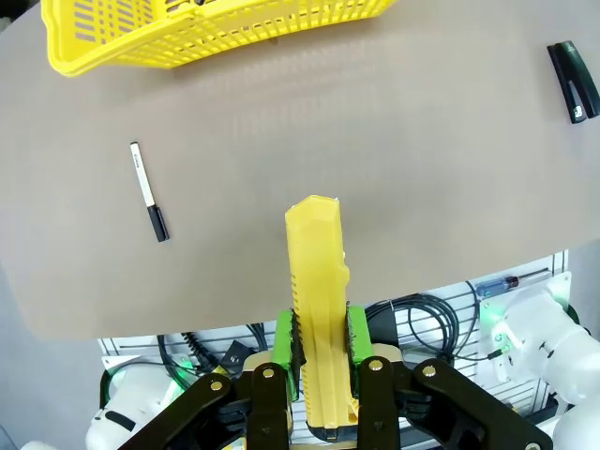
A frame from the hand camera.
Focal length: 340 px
Q1. depth of the spot at 421,15
A1. About 0.34 m.

Q2. Say whether the basket at pixel 187,37 is located less than 0.12 m from the camera that shot this.
A2. No.

Q3. How far from the knife at pixel 317,292 is the basket at pixel 187,37?
A3. About 0.26 m.

